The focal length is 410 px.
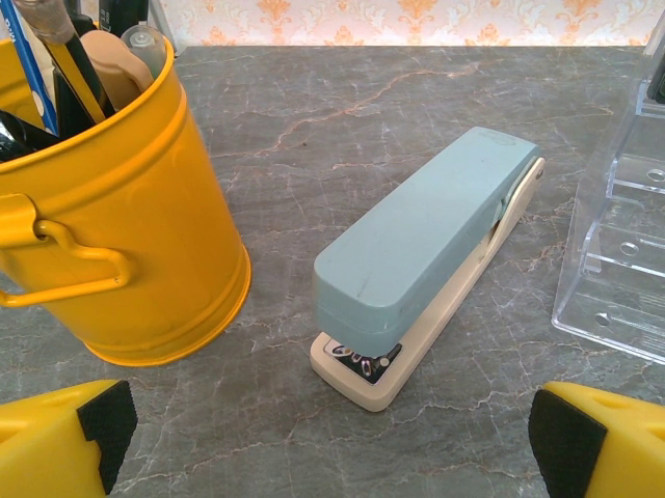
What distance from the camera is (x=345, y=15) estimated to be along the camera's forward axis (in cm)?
40.4

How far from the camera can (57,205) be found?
11.4 centimetres

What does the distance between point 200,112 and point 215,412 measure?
248 mm

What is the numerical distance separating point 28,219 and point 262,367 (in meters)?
0.108

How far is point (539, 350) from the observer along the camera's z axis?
0.176m

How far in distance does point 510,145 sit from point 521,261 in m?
0.059

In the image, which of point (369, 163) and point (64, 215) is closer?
point (64, 215)

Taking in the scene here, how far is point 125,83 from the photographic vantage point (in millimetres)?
123

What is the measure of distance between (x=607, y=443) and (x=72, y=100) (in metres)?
0.173

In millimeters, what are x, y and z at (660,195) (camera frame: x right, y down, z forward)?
(173, -28, 210)

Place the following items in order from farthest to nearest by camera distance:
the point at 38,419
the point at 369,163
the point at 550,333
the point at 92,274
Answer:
the point at 369,163
the point at 550,333
the point at 92,274
the point at 38,419

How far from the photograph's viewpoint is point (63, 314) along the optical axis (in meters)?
0.155

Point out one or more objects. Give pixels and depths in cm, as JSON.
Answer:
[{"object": "yellow bucket", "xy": [125, 239], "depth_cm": 13.3}, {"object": "blue-grey stapler", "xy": [426, 249], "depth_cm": 13.7}]

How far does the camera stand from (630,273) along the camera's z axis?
7.67 inches

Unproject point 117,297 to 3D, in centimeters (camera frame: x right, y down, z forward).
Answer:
(-7.6, 1.7, 14.8)

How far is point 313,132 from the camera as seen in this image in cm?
29.8

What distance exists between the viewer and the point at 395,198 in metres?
0.158
